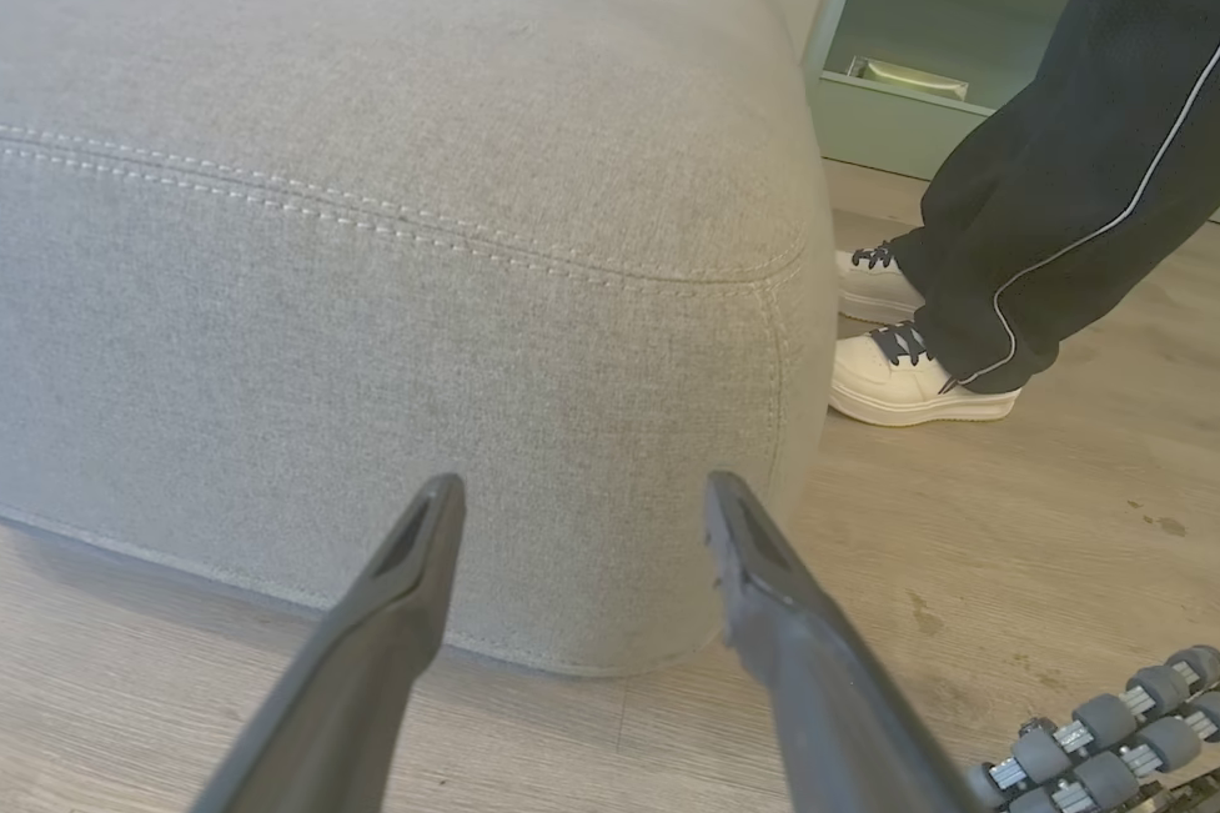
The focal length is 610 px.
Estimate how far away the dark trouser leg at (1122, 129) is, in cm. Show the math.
Real size ≈ 19.7 cm
Endpoints: (1052, 61), (1210, 215)
Apparent size = sqrt((1210 - 1052)^2 + (215 - 61)^2) = 221 px
Depth = focal length * real size / apparent size = 610 * 19.7 / 221 = 54.4 cm
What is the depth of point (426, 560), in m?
0.085
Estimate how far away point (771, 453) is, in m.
0.243
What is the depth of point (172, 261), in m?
0.211
